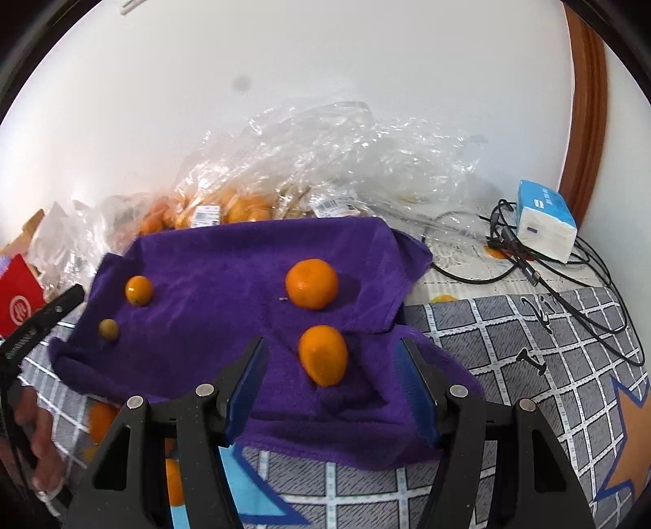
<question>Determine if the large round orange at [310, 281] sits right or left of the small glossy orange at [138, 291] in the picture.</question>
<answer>right</answer>
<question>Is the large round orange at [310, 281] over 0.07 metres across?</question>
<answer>no</answer>
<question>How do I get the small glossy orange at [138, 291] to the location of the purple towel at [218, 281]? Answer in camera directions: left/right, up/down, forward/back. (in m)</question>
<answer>0.087 metres to the right, 0.010 metres up and 0.033 metres forward</answer>
